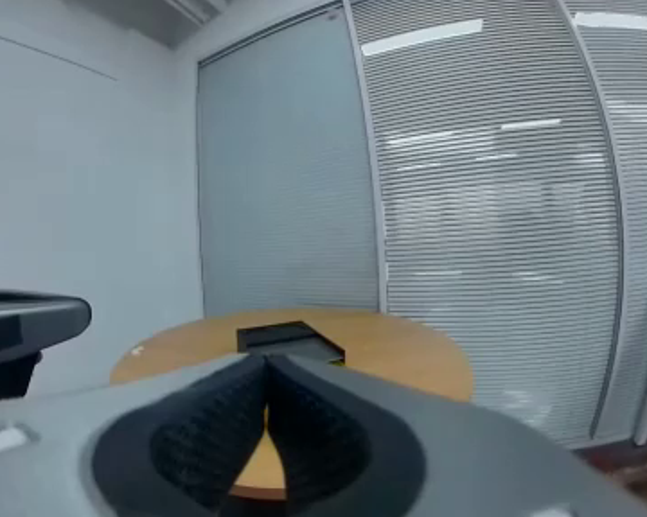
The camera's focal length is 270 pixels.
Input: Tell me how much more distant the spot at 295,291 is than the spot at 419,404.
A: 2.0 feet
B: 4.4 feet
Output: B
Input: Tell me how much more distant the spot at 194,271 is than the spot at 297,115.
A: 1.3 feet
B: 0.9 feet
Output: B
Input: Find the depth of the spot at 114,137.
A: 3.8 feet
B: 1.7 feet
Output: A
